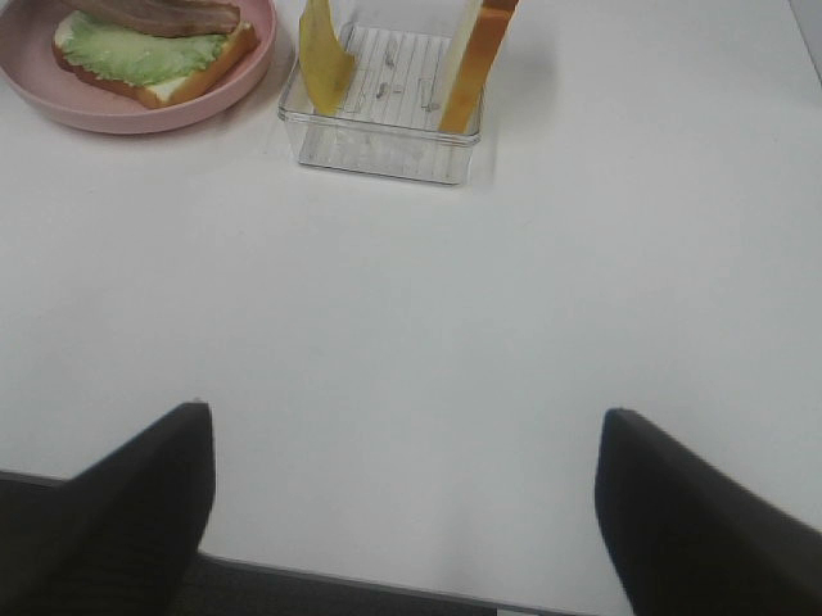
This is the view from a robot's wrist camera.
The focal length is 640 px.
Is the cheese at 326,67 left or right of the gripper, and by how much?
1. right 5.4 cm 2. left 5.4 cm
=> 2
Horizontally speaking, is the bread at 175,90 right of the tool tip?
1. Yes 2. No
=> 2
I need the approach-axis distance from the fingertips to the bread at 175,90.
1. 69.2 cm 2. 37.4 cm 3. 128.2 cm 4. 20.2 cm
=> 2
